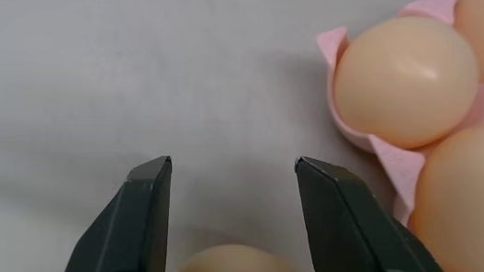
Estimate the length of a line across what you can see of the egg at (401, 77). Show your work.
Physical size: about 3.7 cm
Edge pixels: (343, 54), (471, 104)
Size in the image = sqrt((471 - 343)^2 + (104 - 54)^2) = 137 px
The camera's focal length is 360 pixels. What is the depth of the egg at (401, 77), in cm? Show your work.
Depth = focal length * physical size / size in the image = 360 * 3.7 / 137 = 9.7 cm
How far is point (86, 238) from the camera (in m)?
0.07
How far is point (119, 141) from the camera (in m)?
0.12
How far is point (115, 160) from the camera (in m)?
0.11
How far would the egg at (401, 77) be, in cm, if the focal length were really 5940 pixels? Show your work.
Depth = focal length * physical size / size in the image = 5940 * 3.7 / 137 = 160.4 cm
